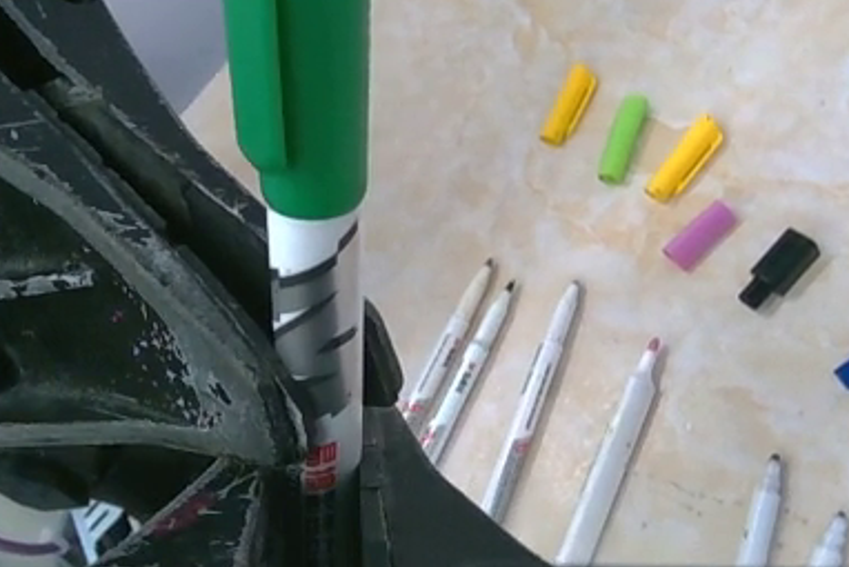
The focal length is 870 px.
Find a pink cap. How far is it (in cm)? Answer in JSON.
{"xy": [716, 221], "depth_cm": 36.2}
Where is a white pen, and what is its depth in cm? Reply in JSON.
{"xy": [621, 436], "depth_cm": 34.6}
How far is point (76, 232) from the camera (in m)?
0.116
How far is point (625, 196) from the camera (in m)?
0.398
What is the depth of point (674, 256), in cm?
36.7
